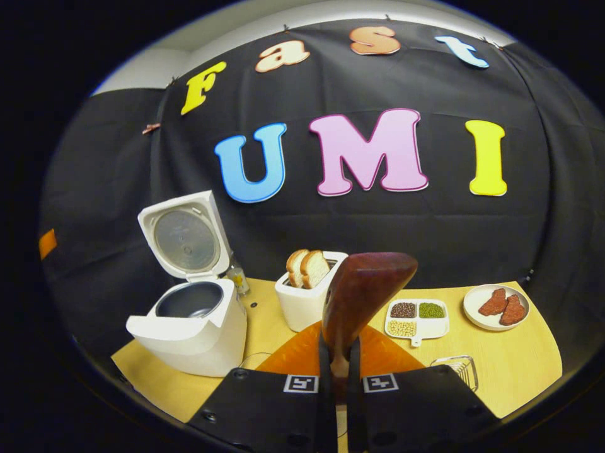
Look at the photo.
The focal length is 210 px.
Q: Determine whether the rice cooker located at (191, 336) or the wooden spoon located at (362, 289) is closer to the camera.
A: The wooden spoon.
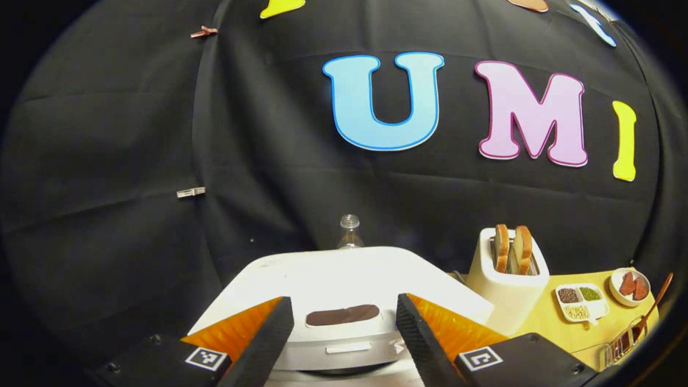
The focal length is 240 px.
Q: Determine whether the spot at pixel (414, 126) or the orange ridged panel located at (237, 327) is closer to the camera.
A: The orange ridged panel located at (237, 327).
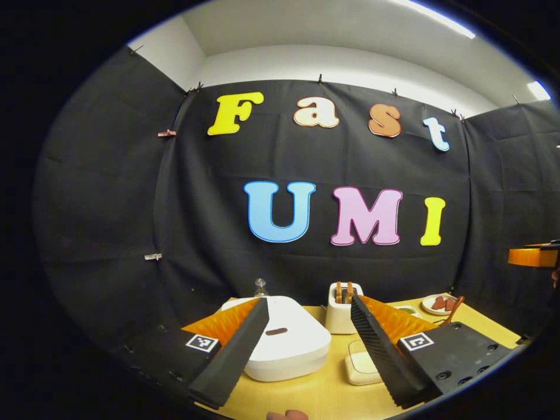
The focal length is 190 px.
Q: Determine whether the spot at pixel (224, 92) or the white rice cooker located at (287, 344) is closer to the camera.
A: The white rice cooker located at (287, 344).
